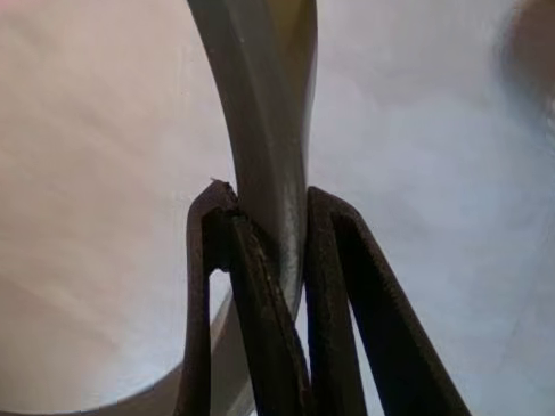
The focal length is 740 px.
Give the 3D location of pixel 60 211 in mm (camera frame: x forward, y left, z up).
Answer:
(552, 165, -3)

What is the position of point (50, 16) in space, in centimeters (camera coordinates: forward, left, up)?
(46.2, 14.4, 12.1)

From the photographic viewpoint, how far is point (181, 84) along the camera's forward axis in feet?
1.649

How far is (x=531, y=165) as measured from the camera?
22.97 inches

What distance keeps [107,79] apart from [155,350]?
0.866 feet

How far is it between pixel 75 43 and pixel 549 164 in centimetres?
36.6

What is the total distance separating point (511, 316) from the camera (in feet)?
2.237

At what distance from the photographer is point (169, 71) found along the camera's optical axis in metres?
0.495

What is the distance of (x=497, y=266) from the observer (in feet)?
2.114

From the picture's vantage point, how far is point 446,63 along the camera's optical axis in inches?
20.48

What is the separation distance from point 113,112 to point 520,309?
0.407 m

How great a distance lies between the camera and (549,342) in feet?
2.323

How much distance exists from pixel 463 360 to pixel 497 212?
17.2 centimetres

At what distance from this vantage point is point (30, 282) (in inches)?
23.31

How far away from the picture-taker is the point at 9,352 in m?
0.629

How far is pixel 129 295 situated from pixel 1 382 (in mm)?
150

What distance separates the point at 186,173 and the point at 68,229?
0.104 meters

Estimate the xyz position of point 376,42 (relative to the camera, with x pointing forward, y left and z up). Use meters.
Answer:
(0.504, -0.065, 0.110)
